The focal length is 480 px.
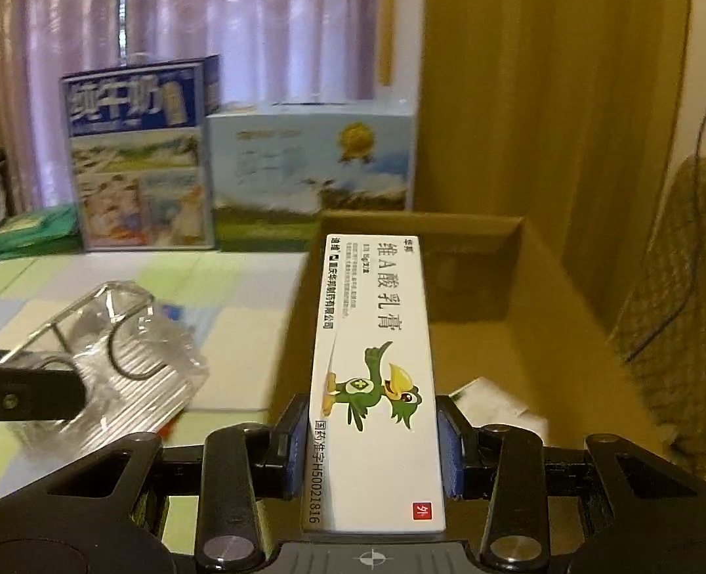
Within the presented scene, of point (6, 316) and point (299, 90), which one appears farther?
point (299, 90)

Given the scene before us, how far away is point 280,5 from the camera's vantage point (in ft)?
4.40

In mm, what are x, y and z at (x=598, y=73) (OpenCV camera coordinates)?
(414, -366, 707)

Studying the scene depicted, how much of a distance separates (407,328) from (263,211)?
1.808 ft

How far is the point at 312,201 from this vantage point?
66.2 cm

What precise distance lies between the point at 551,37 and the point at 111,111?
0.68 m

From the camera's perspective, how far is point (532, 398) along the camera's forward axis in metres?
0.44

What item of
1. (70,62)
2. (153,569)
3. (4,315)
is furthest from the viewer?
(70,62)

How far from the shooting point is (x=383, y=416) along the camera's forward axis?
127 millimetres

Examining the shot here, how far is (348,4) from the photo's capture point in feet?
4.34

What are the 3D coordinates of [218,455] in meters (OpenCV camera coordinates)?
(-0.025, 0.031, 0.085)

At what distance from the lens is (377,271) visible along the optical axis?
0.17 metres

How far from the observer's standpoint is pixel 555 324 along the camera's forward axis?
1.281 ft

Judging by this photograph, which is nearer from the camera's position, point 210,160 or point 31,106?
point 210,160

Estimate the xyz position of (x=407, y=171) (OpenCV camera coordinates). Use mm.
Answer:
(72, -154, 641)

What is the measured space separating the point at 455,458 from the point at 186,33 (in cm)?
163.2

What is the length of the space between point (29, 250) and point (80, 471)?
77.4 centimetres

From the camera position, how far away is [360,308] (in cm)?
15.6

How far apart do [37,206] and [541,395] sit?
1.79 meters

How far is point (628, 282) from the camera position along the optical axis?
0.92m

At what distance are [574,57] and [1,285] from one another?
0.97 m

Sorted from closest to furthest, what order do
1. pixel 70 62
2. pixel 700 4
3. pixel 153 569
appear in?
pixel 153 569 → pixel 700 4 → pixel 70 62
